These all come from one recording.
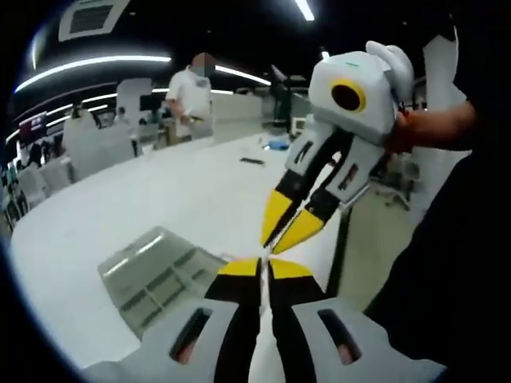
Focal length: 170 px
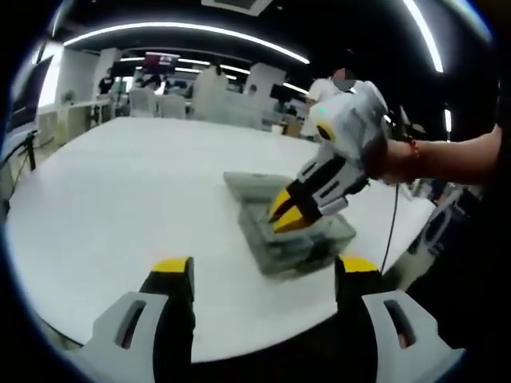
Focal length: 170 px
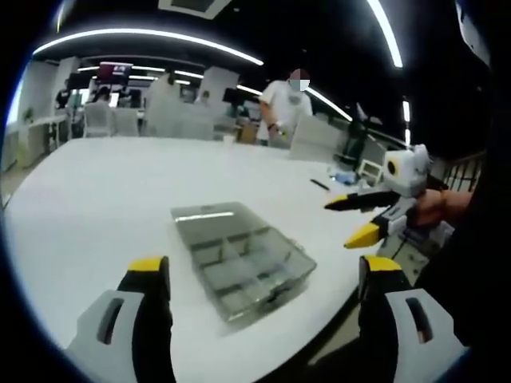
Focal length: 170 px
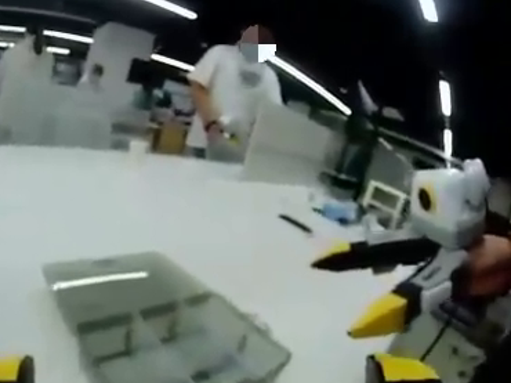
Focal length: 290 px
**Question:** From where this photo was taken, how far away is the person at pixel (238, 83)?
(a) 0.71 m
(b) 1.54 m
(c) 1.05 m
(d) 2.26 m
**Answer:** b

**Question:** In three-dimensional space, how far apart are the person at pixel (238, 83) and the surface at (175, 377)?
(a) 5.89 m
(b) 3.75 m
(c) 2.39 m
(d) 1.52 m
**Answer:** d

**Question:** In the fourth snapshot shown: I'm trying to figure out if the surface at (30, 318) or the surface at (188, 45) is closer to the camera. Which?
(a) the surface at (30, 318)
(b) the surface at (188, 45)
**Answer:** a

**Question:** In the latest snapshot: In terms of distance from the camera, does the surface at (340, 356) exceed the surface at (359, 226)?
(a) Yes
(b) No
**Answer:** b

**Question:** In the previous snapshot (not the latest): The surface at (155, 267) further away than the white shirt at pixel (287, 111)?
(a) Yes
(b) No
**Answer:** b

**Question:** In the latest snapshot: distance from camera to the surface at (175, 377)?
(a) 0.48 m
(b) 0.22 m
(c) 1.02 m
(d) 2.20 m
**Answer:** b

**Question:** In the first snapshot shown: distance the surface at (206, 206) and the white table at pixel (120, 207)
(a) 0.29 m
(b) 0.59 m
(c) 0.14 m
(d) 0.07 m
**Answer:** a

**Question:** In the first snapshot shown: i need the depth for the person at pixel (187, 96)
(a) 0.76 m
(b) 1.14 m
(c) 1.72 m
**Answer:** b

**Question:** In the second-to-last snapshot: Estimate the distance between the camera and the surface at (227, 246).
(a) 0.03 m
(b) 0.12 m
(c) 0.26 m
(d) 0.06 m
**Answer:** c

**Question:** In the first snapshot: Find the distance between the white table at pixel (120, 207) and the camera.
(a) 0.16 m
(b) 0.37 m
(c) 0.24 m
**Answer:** b

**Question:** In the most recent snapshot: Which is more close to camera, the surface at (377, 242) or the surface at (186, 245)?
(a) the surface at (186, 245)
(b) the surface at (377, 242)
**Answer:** b

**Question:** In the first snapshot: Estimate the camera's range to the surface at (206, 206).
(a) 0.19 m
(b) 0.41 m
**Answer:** b

